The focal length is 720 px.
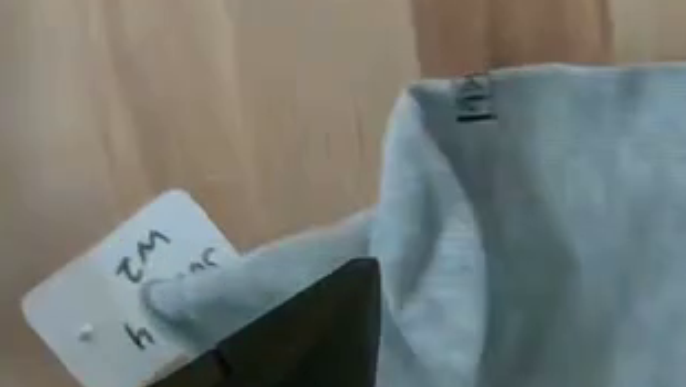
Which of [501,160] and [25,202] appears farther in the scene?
[25,202]

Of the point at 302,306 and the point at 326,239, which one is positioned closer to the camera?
the point at 302,306

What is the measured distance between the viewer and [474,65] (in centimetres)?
16.2

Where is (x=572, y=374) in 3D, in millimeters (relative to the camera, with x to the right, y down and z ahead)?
(51, 40, 153)

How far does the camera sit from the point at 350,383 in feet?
0.285

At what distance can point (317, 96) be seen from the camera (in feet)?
0.576

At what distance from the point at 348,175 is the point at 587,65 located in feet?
0.207

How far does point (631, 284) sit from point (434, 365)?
4.6 centimetres

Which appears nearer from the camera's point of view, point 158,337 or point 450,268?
point 450,268

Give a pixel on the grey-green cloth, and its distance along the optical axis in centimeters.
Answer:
(653, 257), 14.3 centimeters

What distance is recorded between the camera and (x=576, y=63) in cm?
15.5

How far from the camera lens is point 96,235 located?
0.665 feet

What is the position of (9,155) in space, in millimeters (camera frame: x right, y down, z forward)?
(-85, -10, 204)

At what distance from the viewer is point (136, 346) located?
8.08 inches

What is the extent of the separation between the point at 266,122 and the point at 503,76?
0.062 meters

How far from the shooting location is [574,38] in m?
0.154

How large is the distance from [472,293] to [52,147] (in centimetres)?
11.8

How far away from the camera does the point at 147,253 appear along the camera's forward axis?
199 mm
